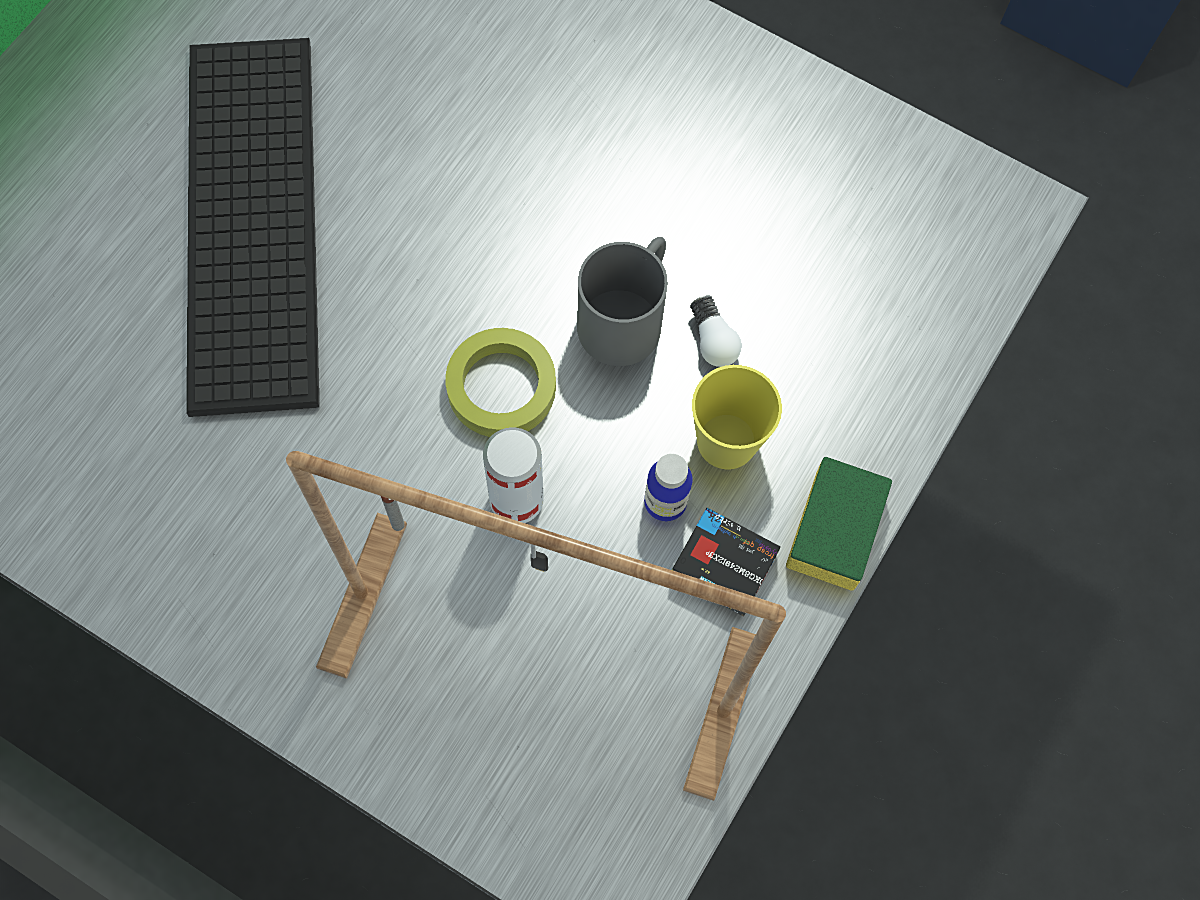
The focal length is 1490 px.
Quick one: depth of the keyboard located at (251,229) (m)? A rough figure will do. 1.6
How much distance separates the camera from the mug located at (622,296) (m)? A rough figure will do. 1.5
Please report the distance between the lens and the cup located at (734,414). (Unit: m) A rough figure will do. 1.5
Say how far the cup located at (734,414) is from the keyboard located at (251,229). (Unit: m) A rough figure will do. 0.5
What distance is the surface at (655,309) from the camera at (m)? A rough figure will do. 1.4
